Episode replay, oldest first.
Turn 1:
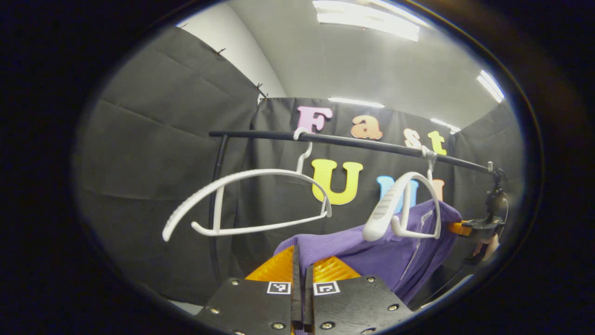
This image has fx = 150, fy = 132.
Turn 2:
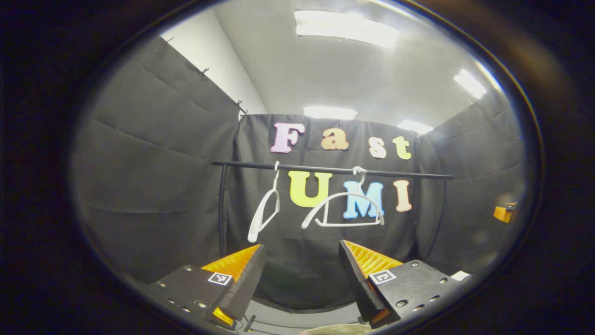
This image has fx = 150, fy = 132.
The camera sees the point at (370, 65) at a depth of 1.49 m.
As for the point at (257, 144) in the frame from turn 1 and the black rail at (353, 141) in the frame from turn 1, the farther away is the point at (257, 144) in the frame from turn 1.
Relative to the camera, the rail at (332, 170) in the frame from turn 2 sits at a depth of 0.47 m.
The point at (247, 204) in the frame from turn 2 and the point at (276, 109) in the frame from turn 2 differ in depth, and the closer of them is the point at (247, 204) in the frame from turn 2.
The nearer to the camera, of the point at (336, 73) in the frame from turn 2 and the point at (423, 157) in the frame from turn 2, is the point at (423, 157) in the frame from turn 2.
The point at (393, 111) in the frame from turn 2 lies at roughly 2.65 m from the camera.
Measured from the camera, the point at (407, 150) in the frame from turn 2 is 1.12 m away.
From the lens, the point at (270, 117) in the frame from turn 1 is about 1.11 m away.
